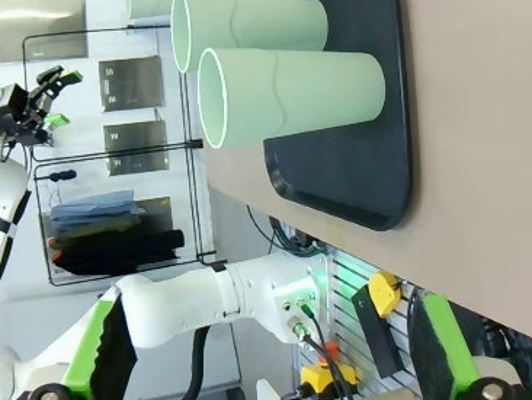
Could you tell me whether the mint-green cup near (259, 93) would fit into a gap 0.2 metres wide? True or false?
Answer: True.
